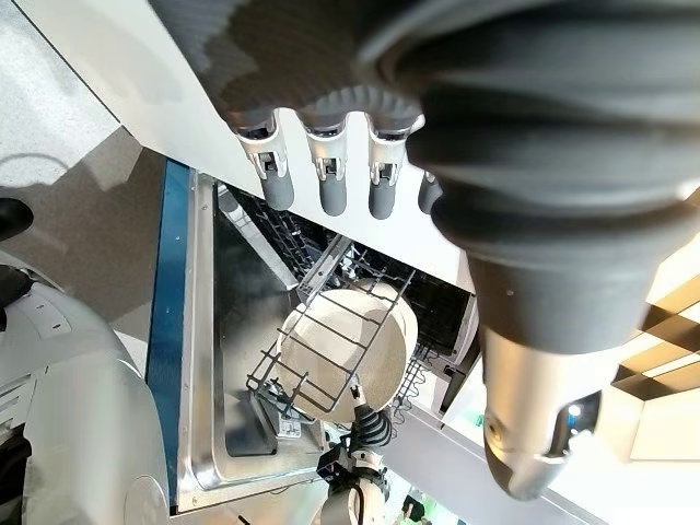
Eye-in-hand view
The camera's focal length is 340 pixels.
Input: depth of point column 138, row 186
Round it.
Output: 72 cm
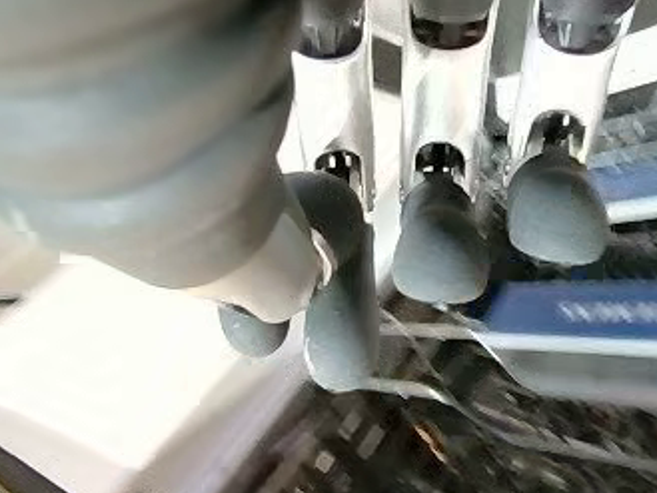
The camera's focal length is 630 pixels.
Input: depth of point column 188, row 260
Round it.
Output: 8 cm
